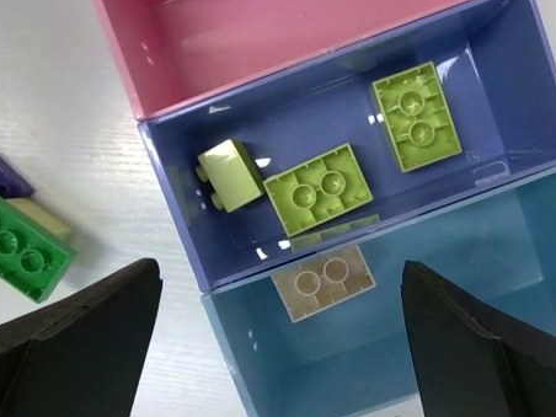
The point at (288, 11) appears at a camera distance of 0.258 metres.
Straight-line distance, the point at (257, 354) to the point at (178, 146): 0.108 metres.
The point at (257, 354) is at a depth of 0.239 metres.
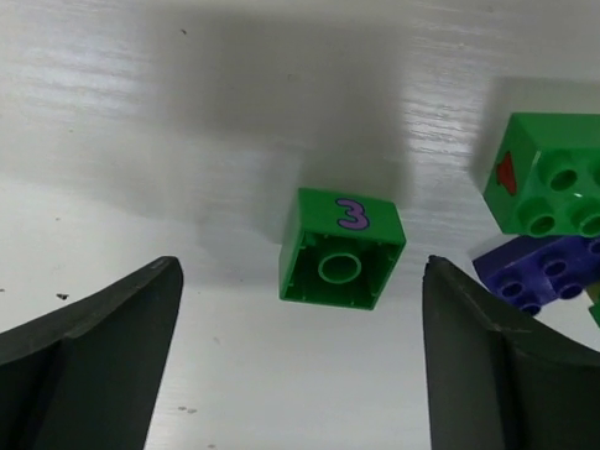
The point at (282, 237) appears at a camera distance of 0.168 metres.
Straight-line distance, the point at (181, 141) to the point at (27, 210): 0.059 metres.
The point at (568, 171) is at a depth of 0.132 metres.
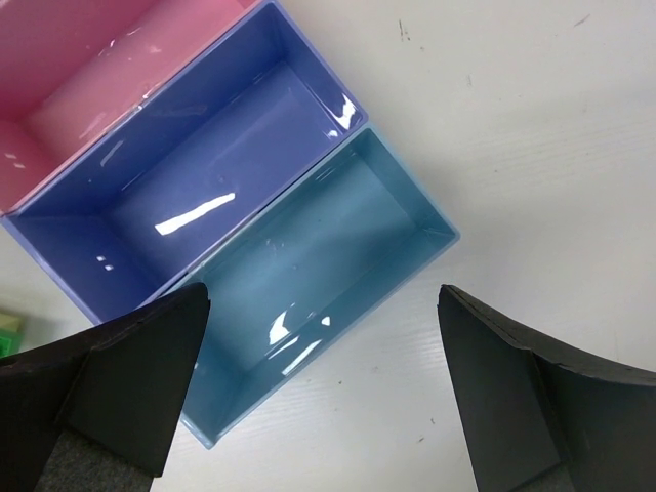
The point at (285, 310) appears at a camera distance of 0.269 metres.
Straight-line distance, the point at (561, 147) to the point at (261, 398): 0.250 metres.
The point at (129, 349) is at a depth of 0.095 metres.
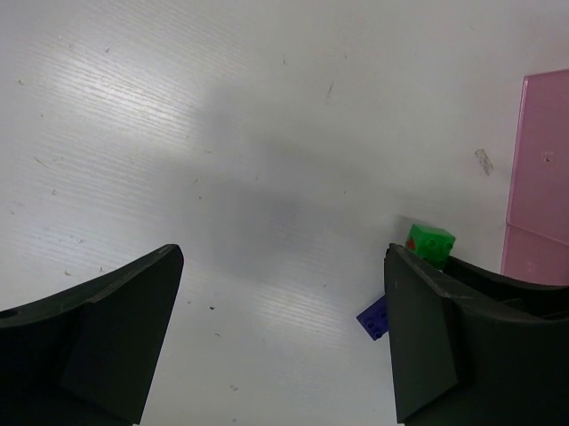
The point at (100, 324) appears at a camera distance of 0.088 metres.
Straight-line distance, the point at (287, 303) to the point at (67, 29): 0.285 metres.
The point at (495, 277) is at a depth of 0.250 metres.
